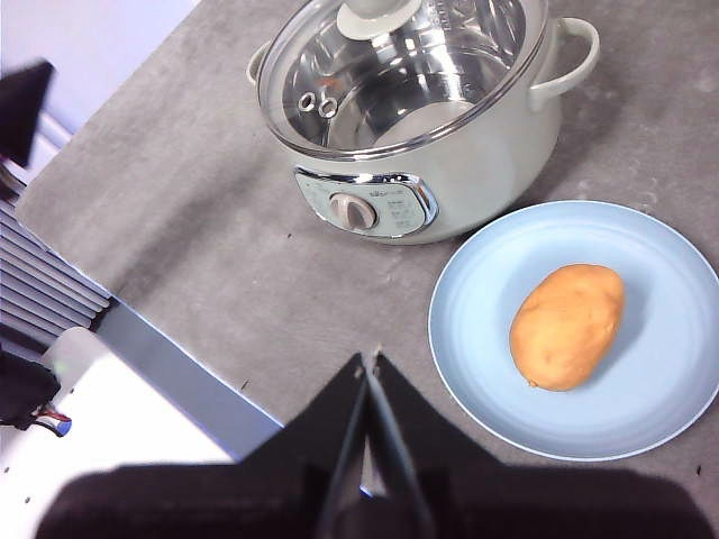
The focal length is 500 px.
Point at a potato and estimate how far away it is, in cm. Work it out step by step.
Pixel: (565, 325)
Edges: (526, 380), (607, 268)
Apparent span = sqrt((607 - 526)^2 + (380 - 268)^2) = 138 px
Physical span ≈ 9.3 cm
Distance from the camera = focal length * physical span / apparent span = 500 * 9.3 / 138 = 33.7 cm
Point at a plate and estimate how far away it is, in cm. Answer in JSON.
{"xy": [655, 382], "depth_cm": 34.3}
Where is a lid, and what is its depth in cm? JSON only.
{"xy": [343, 98], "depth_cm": 48.3}
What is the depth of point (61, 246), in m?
0.645
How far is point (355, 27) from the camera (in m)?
0.374
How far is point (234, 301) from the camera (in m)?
0.508
